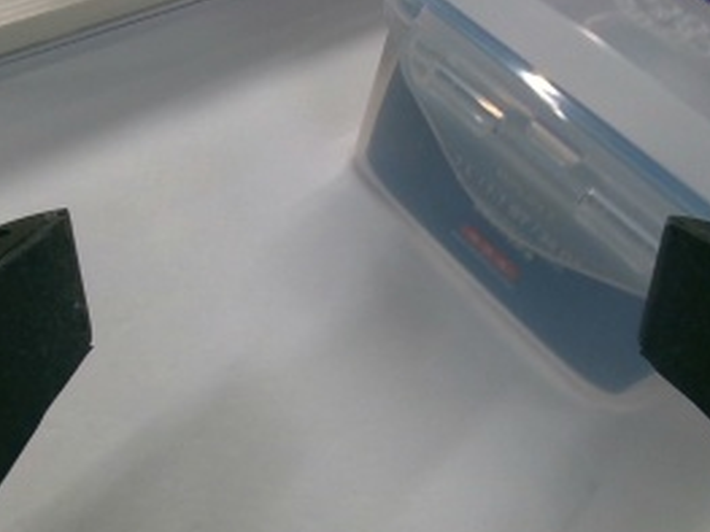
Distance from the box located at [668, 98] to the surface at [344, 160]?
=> About 95 millimetres.
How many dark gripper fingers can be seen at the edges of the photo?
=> two
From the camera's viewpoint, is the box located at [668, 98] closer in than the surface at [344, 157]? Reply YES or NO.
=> YES.
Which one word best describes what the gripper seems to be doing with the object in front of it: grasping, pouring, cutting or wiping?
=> grasping
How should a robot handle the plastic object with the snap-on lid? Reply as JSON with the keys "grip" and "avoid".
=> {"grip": "hold the sides of the body gently but firmly", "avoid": "lifting by the lid or its clip, which could pop open"}
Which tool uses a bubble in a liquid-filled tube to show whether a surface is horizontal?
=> a spirit level
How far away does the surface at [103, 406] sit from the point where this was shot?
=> I'd say 134 millimetres.
